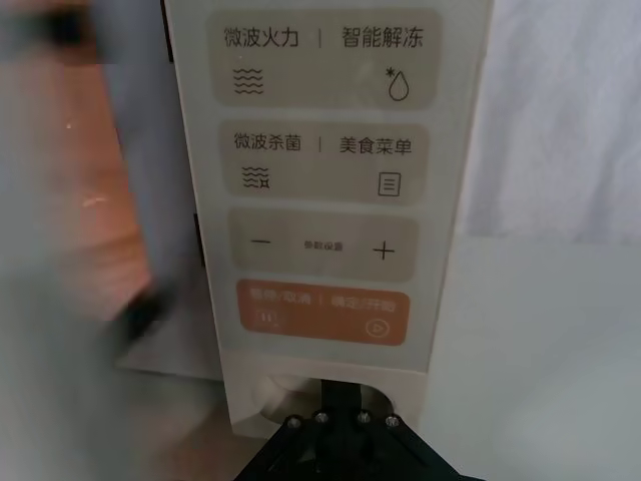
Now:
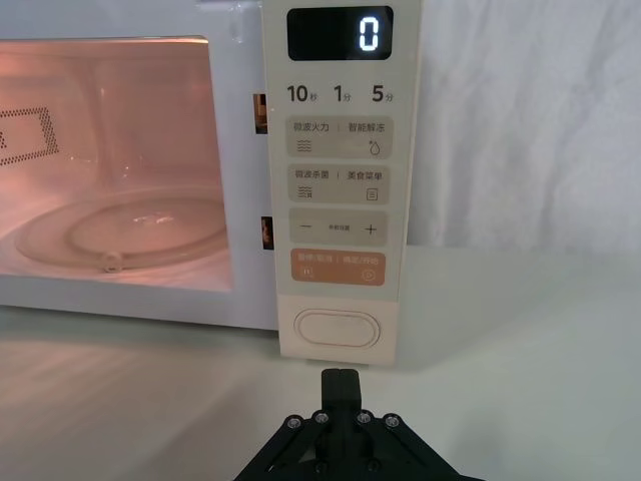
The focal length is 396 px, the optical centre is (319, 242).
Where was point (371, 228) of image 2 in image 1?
[384, 249]
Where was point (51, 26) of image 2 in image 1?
out of view
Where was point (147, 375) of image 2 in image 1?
[25, 460]
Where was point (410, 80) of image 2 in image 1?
out of view
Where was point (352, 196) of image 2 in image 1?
[348, 188]
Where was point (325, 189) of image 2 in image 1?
[294, 173]
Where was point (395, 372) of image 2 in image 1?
hidden
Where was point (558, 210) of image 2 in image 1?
[618, 189]
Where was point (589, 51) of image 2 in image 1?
out of view
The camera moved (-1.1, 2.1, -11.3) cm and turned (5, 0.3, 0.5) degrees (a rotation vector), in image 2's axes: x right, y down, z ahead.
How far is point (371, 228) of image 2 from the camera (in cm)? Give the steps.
Same point in image 1: (384, 249)
Lens distortion: small
With the camera's turn undone = (384, 249) rotated by (-5, -0.3, -0.5) degrees = (382, 283)
Disparity in y = 283 - 228 = 55 px
Pixels from centre = 283 - 242 = 41 px
Depth = (focal length · move down - pixels from centre · move ahead) / disparity = (396 · 2.1 - 41 · (-11.3)) / 55 = (831.6 - (-463.3)) / 55 = 1294.9 / 55 = 23.5 cm
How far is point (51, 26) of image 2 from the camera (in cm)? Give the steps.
Same point in image 1: out of view, so can't triangulate
Estimated depth ≈ 21.6 cm
